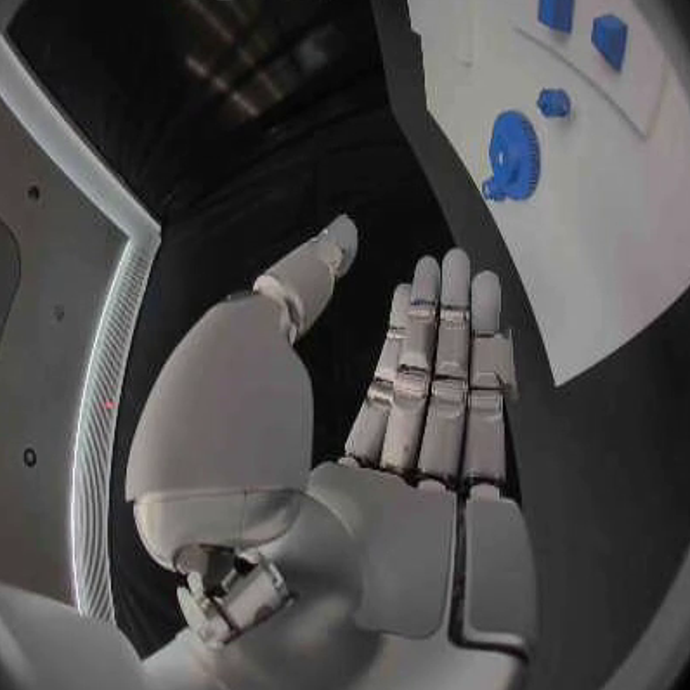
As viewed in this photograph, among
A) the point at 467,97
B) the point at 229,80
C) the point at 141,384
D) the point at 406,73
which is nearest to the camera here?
the point at 467,97

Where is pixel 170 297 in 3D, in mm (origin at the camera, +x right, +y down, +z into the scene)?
(-944, -199, 1048)

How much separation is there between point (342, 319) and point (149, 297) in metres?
1.257

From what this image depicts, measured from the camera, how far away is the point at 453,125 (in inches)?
9.51

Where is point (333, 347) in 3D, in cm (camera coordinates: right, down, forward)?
(-3.5, 0.6, 73.4)

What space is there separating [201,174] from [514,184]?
5.386ft

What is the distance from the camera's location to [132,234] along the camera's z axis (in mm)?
1059

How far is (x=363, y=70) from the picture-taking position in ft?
2.783

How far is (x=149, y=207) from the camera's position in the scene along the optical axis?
1190 mm

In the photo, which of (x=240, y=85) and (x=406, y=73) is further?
(x=240, y=85)

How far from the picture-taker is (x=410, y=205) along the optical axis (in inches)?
30.98

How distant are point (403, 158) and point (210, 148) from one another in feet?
3.592

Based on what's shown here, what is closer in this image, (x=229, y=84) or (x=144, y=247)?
(x=229, y=84)

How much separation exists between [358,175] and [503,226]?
0.830m

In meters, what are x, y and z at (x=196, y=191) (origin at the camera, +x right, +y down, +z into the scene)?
(-0.968, -0.803, 1.218)

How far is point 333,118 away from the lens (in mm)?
982

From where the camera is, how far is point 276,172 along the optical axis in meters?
1.029

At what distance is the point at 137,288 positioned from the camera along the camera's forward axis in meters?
1.117

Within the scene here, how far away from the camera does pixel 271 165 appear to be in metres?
1.057

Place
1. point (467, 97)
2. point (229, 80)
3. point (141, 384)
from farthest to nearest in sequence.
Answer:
point (141, 384) > point (229, 80) > point (467, 97)

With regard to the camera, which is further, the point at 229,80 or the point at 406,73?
the point at 229,80

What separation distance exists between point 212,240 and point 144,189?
31.09 inches

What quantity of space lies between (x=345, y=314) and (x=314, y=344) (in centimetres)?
12.6
